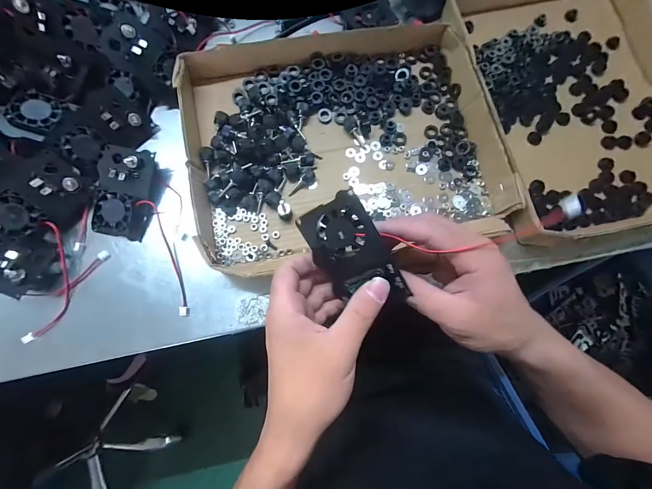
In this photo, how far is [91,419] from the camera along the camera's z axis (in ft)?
2.868

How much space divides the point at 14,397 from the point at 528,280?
117.2 centimetres

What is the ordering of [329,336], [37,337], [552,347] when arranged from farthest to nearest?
[37,337] > [552,347] > [329,336]

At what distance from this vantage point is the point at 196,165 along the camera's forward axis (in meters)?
0.304

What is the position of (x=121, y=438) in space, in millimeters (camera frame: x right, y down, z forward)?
(-593, 562, 846)

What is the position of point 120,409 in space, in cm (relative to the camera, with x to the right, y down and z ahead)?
(-61.5, 49.5, 87.1)

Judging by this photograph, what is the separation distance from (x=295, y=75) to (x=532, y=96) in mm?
277

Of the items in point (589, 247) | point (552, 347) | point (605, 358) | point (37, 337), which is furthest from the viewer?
point (605, 358)

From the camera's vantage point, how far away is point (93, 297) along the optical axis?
11.45 inches

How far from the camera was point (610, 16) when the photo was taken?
0.362m

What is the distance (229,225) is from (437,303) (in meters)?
0.212

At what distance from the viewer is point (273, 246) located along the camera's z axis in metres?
0.302

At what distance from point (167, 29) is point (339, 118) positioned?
8.11 inches

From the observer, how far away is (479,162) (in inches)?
12.74

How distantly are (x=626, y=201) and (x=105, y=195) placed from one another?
21.52 inches

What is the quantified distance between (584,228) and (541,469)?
23.8cm

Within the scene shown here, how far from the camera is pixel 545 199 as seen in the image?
0.319 meters

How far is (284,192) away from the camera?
317 millimetres

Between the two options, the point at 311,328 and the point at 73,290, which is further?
the point at 73,290

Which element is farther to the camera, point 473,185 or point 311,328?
point 473,185

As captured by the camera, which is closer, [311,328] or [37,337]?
[311,328]

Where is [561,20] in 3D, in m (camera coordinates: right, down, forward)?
(0.301, -0.286, 0.371)

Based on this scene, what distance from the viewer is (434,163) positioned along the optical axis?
32.6cm
